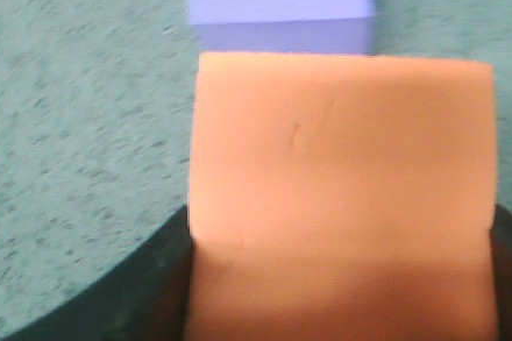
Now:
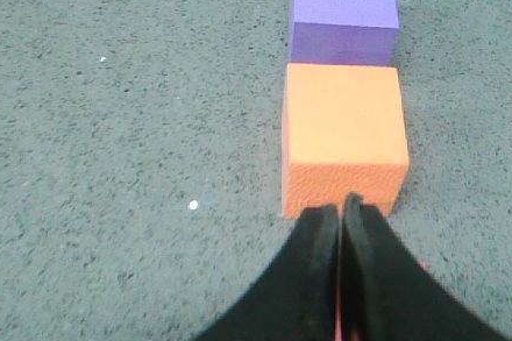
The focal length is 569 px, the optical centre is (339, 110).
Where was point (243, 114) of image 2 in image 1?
[161, 141]
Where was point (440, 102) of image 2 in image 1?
hidden
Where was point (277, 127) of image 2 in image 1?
hidden
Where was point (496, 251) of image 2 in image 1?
out of view
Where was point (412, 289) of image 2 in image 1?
on the gripper
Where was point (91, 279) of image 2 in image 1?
out of view
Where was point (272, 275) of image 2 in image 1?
on the gripper
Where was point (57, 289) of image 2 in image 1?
out of view
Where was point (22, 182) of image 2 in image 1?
out of view
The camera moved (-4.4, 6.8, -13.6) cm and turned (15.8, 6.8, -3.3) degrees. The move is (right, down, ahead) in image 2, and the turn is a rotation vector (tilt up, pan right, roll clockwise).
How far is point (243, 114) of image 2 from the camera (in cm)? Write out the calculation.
Match in image 1: (161, 141)
Lens distortion: small
Corrected for the turn = (161, 141) rotated by (-15.8, -6.8, 3.3) degrees = (65, 297)
Disparity in y = 297 - 114 = 183 px
Pixels from centre = 297 - 110 = 187 px
Depth = (focal length * move down - pixels from centre * move ahead) / disparity = (569 * 6.8 - 187 * (-13.6)) / 183 = (3869.2 - (-2543.2)) / 183 = 6412.4 / 183 = 35.0 cm
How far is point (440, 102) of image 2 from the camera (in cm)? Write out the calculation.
Match in image 1: hidden, so can't triangulate
Estimated depth ~ 37.7 cm
